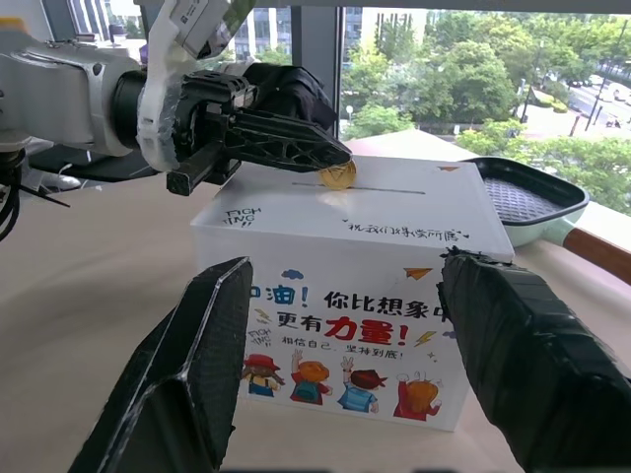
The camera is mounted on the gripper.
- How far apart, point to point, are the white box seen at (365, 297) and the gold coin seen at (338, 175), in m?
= 0.074
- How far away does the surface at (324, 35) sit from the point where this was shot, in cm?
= 100.8
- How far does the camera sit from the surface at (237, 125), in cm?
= 21.7
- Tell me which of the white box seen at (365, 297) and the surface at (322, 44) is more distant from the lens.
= surface at (322, 44)
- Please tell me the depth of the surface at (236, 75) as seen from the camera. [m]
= 0.240
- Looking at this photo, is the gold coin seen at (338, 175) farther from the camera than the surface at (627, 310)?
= No
